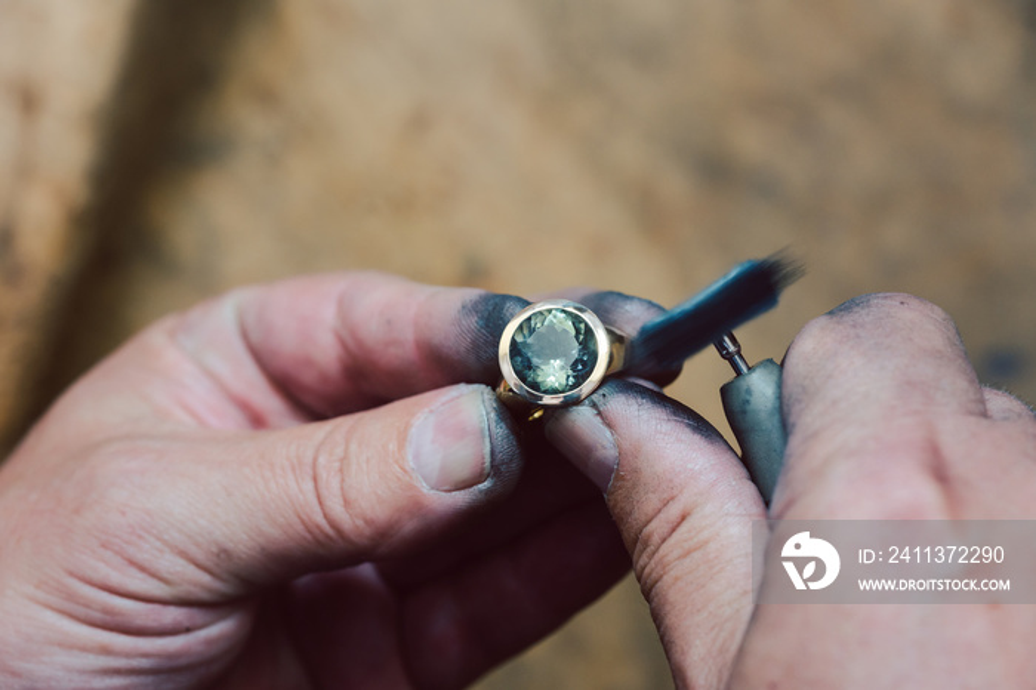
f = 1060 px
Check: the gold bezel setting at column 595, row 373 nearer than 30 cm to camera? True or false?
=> True.
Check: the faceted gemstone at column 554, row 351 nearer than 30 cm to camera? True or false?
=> True.
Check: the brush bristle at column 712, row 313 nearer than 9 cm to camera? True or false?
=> False.
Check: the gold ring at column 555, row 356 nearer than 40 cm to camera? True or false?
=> True.
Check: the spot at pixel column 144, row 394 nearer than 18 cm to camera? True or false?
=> False.
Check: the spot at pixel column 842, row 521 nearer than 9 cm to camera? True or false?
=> False.
